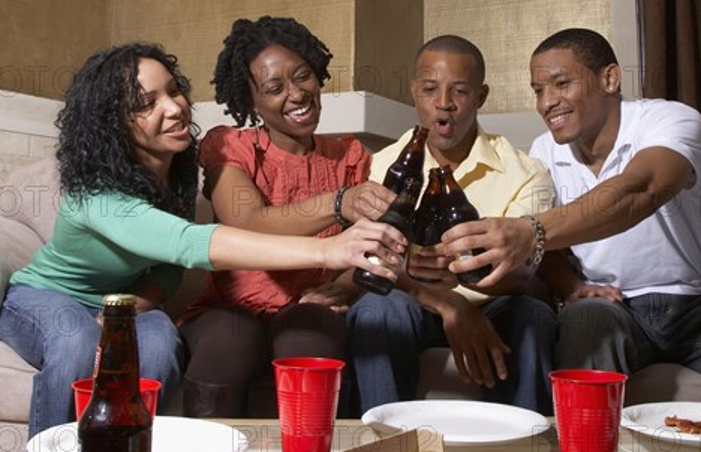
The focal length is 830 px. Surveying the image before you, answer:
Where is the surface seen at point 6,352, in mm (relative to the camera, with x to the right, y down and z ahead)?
(-751, 277, 1833)

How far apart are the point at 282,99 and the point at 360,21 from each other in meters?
1.08

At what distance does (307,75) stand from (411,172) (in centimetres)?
60

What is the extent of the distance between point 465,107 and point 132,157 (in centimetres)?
79

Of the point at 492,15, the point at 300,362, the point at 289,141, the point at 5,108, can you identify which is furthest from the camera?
the point at 492,15

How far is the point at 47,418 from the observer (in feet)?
5.40

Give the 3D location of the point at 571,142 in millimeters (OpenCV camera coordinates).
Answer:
(544, -205, 2019)

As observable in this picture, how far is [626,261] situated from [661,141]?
0.95ft

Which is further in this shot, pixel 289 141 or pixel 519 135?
pixel 519 135

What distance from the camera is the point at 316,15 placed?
9.98 feet

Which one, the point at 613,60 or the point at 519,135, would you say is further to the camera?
the point at 519,135

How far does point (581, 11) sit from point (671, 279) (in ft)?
4.87

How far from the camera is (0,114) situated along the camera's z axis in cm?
271

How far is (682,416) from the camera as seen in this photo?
1157 millimetres

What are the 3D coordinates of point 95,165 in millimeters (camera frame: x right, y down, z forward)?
(-554, -132, 1816)

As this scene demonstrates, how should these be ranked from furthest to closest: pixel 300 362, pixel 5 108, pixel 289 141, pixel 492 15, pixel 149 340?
pixel 492 15 > pixel 5 108 > pixel 289 141 > pixel 149 340 > pixel 300 362

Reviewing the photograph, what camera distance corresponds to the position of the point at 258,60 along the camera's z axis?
6.77 ft

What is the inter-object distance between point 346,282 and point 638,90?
1456 mm

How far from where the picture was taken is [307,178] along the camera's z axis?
2.04m

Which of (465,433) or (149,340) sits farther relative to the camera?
(149,340)

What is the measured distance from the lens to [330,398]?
95 centimetres

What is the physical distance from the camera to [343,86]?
2.97 metres

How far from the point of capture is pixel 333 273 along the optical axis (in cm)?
203
